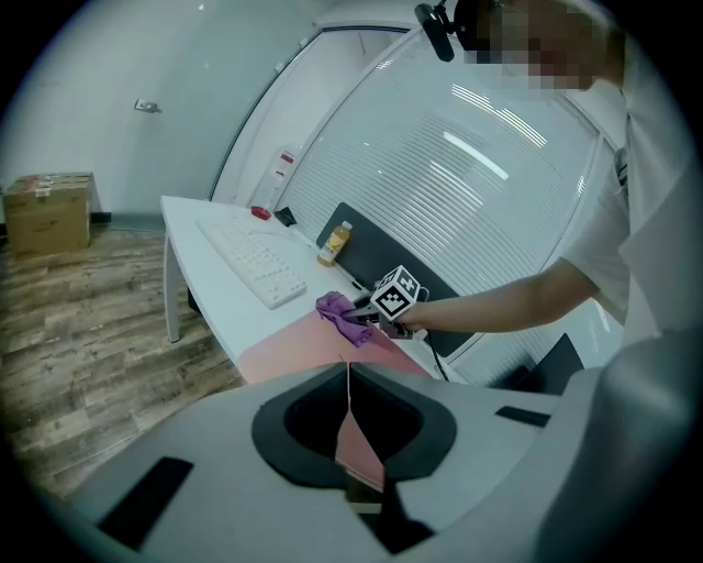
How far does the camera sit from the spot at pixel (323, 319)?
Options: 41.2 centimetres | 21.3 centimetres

41.2 centimetres

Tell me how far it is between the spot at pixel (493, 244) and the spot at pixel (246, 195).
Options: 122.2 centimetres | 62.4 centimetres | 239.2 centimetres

239.2 centimetres

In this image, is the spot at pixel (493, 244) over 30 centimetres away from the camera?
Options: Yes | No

Yes

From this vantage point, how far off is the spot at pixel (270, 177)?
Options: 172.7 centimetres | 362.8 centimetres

172.7 centimetres

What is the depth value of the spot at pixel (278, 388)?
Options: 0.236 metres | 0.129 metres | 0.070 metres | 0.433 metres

0.070 metres

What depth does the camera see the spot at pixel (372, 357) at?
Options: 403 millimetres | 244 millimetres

403 millimetres

